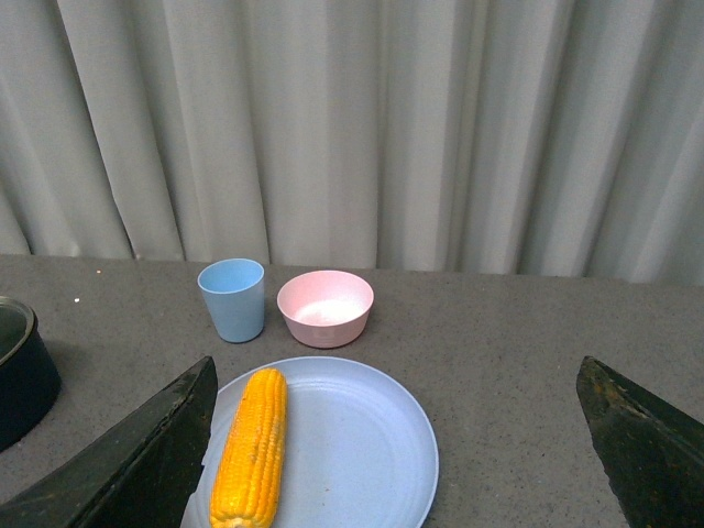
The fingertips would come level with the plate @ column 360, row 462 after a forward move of 17.3 cm.
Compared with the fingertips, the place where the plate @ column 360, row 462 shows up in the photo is lower.
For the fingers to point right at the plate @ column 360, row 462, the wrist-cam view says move down.
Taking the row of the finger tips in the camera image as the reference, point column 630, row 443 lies below it.
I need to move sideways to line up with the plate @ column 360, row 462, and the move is 0.2 cm left.
